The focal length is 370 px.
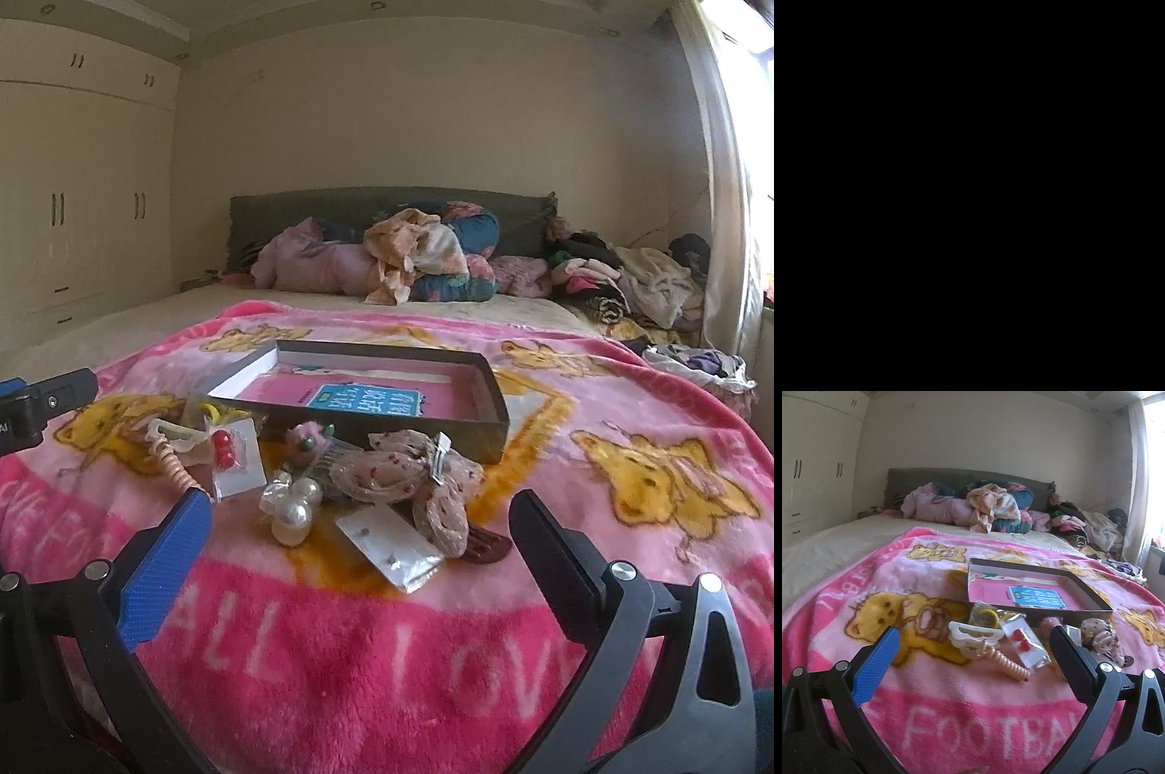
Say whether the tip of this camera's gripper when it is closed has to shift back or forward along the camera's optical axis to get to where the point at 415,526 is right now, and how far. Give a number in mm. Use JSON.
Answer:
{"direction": "forward", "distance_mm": 92}

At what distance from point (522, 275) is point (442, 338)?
1.20 m

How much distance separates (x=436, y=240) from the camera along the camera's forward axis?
130.9 centimetres

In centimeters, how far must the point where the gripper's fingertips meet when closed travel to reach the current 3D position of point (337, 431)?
18.3

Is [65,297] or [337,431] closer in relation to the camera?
[337,431]

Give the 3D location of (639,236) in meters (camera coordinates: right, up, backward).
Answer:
(1.761, 1.034, -1.921)

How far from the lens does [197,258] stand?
2.56 meters

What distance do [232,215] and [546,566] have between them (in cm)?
273.7

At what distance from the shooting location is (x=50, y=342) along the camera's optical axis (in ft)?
2.50

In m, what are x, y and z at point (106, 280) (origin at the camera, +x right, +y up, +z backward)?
(-1.979, 0.768, -1.954)

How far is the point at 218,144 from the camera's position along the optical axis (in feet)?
7.26

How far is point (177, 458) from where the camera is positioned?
248 mm

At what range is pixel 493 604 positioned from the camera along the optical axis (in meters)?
0.17

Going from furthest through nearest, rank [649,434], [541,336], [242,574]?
1. [541,336]
2. [649,434]
3. [242,574]

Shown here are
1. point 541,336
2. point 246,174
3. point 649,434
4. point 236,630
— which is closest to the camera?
point 236,630

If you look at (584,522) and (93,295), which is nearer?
(584,522)

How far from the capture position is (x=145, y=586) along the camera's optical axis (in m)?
0.06

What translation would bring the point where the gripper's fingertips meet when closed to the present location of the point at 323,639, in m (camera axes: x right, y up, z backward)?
(-0.022, -0.092, -0.024)

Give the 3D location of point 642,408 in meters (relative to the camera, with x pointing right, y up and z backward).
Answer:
(0.359, -0.028, -0.420)

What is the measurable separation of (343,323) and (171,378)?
39.7 centimetres

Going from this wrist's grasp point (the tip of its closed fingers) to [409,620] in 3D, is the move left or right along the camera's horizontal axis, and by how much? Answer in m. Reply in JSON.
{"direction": "right", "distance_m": 0.022}

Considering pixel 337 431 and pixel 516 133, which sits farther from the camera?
pixel 516 133

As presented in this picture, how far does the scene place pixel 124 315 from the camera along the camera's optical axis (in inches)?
44.11

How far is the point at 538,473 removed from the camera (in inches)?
11.31

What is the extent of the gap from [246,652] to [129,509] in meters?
0.15

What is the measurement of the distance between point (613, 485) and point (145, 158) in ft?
10.91

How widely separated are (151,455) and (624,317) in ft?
6.04
